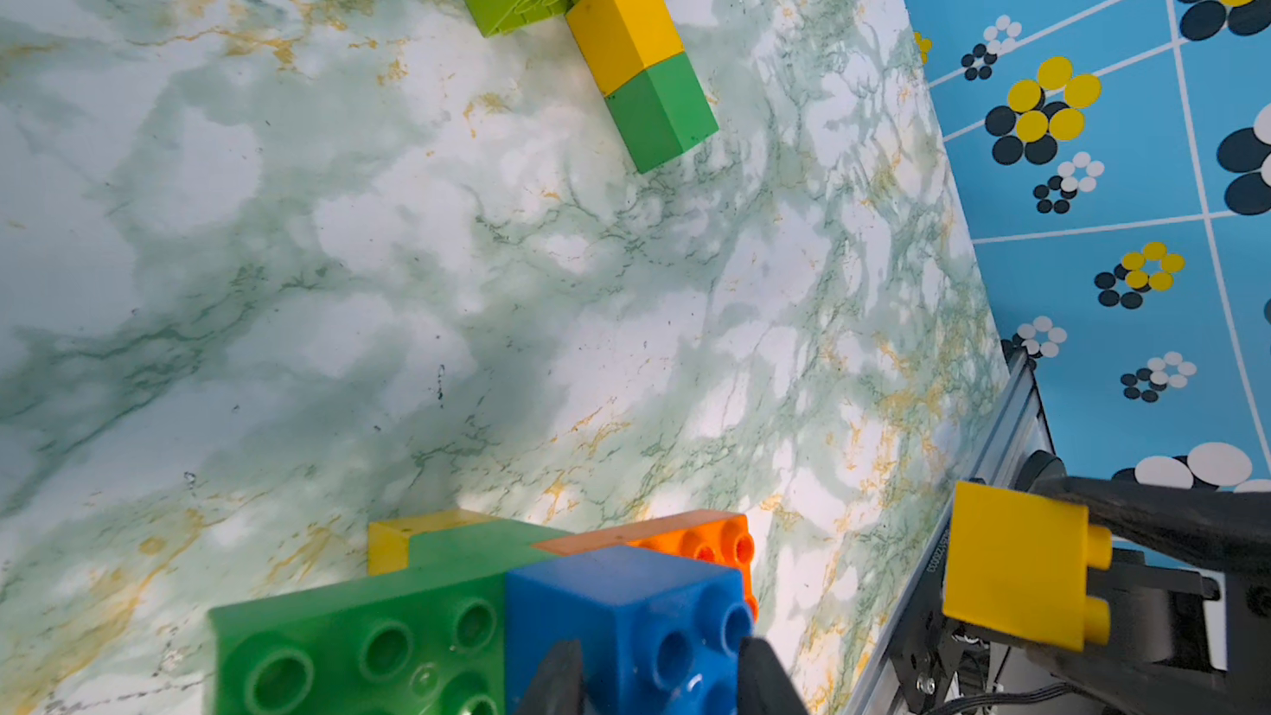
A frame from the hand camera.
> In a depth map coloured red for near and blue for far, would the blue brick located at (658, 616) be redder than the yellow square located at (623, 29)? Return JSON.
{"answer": "yes"}
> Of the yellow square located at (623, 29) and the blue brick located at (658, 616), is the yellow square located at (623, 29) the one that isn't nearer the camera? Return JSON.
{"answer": "yes"}
